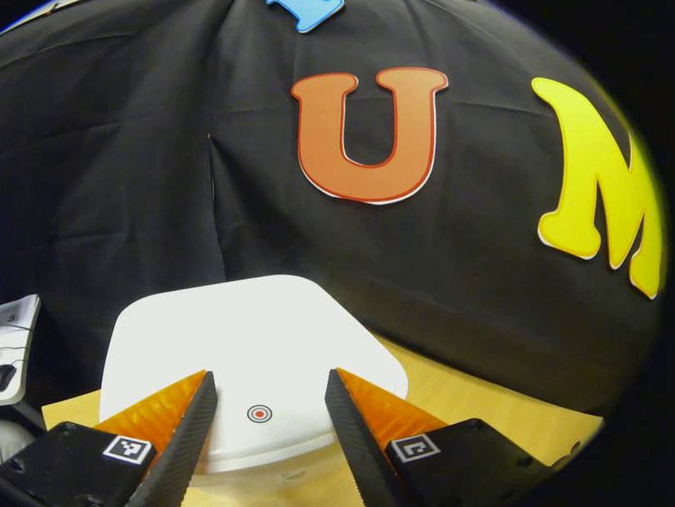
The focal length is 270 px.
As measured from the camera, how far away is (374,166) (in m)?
0.415

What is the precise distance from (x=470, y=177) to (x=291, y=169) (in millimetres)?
332

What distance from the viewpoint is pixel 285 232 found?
55.5cm

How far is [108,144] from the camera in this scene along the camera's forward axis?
42.9cm

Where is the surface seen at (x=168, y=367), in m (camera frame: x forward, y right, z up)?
(0.138, -0.110, -0.088)

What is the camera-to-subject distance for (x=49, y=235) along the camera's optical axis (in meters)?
0.393

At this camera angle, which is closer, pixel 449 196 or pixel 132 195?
pixel 449 196

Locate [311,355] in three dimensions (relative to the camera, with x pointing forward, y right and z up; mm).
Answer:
(175, -16, -81)

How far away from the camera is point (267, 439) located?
10.8 cm

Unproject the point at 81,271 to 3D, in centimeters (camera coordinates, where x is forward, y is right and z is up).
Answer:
(48.5, -70.0, -3.9)

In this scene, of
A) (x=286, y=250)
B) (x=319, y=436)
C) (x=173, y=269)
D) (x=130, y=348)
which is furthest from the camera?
(x=173, y=269)

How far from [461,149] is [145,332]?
1.486 ft

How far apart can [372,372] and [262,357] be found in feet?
0.259

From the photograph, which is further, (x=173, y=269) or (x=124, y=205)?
(x=173, y=269)

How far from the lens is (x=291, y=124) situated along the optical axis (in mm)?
473

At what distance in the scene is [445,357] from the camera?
46.7 cm

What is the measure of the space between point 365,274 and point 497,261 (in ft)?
0.770

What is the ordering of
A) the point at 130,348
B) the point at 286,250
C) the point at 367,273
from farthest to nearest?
the point at 286,250 → the point at 367,273 → the point at 130,348

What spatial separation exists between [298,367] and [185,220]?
63.1cm

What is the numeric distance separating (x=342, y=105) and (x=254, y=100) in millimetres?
228

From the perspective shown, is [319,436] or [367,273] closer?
[319,436]

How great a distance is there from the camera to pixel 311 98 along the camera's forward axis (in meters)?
0.432

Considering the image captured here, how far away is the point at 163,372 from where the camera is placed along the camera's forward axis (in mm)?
133
